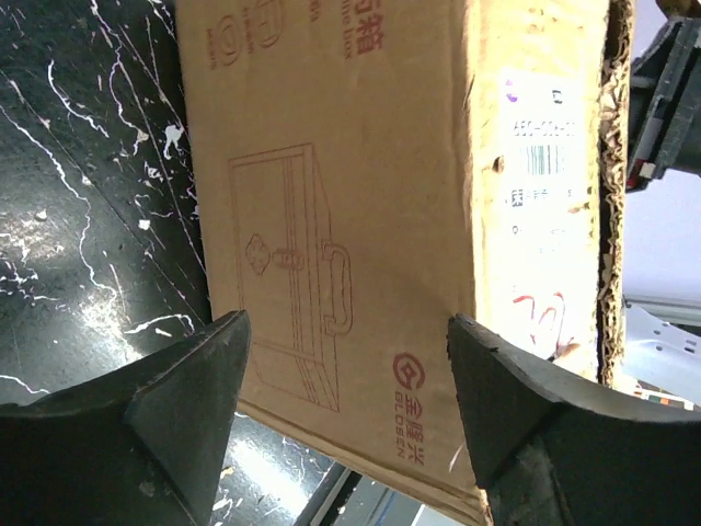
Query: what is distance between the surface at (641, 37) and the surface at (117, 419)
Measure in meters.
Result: 0.665 meters
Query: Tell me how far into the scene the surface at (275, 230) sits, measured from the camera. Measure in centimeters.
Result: 20.1 centimeters
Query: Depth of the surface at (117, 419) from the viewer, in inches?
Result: 2.7 inches
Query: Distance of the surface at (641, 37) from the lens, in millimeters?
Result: 514 millimeters
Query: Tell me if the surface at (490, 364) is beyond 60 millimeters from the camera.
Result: Yep
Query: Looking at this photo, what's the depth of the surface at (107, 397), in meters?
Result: 0.074 meters
